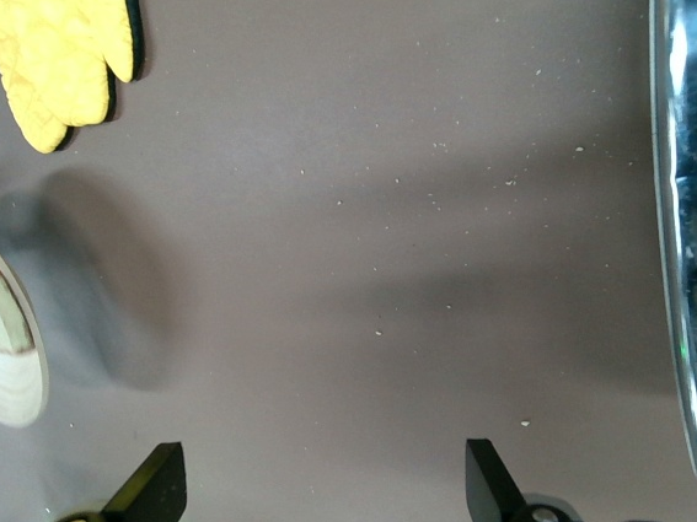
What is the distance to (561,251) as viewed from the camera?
0.32 metres

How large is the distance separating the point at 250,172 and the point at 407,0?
0.659 feet

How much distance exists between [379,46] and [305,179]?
0.12 meters

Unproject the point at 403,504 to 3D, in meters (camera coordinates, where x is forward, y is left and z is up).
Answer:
(0.475, -0.057, -0.249)

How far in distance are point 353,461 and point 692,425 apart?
392mm

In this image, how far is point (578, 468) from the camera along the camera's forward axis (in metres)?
0.36

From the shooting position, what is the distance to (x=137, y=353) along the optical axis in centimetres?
64.6

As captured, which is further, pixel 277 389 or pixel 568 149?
pixel 277 389

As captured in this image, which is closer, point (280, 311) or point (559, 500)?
point (559, 500)

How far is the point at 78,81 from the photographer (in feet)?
1.65

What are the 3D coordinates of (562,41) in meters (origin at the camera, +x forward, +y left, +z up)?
(0.286, -0.129, 0.133)

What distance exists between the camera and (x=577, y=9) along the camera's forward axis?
278 mm

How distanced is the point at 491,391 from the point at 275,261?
9.01 inches

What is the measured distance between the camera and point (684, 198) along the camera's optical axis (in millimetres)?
131

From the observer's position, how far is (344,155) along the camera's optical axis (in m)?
0.39

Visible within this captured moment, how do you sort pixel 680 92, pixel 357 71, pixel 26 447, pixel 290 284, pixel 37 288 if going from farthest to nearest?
pixel 26 447, pixel 37 288, pixel 290 284, pixel 357 71, pixel 680 92

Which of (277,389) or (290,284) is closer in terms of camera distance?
(290,284)

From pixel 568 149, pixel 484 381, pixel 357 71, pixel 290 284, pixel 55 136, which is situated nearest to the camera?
pixel 568 149

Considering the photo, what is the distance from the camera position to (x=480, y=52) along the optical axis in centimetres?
31.2

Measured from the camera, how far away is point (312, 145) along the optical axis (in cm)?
40.0

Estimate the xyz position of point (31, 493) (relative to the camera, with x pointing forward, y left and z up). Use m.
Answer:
(1.074, 0.725, -0.531)

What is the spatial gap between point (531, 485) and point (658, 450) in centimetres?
10.7
